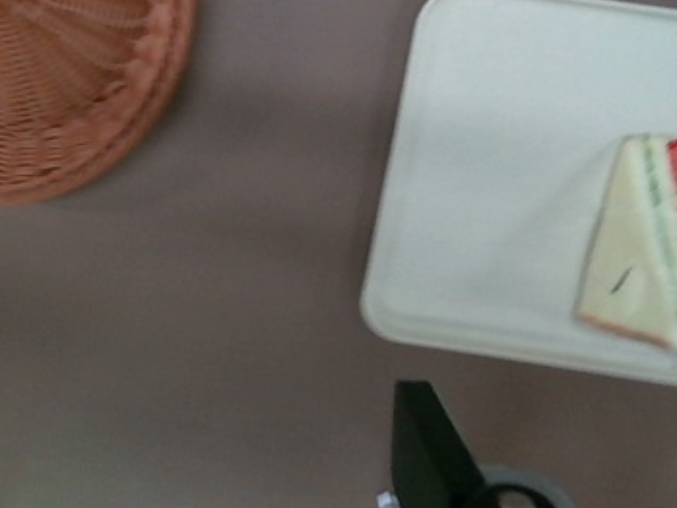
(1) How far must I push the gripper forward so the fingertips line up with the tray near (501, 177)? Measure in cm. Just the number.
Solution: 36.7
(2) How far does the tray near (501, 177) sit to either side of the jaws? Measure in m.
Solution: right: 0.203
